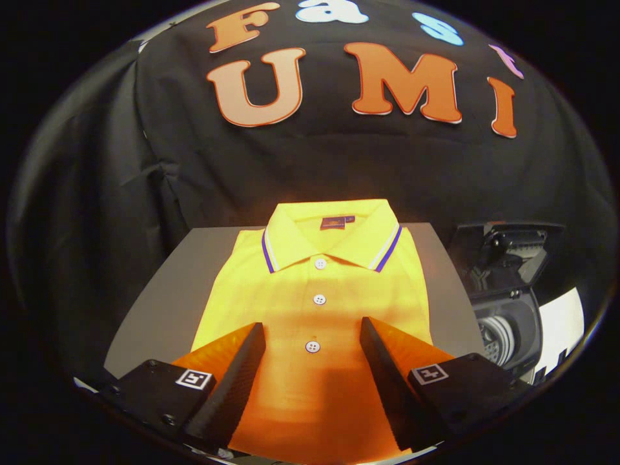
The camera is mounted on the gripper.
Operator: is the camera less than 2000 millimetres away from the point at x=259, y=166
Options: Yes | No
Robot: Yes
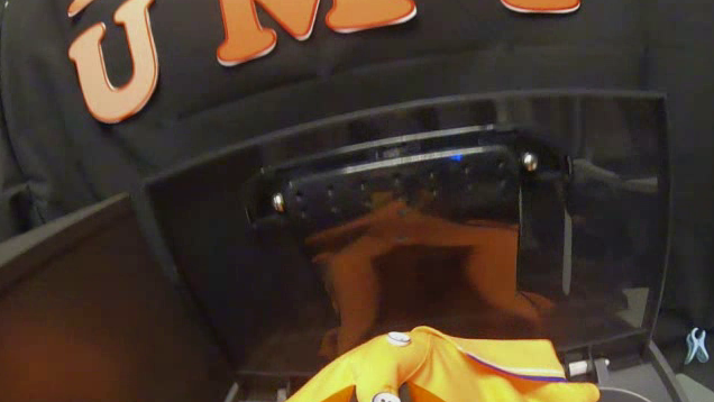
Operator: is the camera less than 320 millimetres away from the point at x=143, y=152
Options: No | Yes
Robot: No
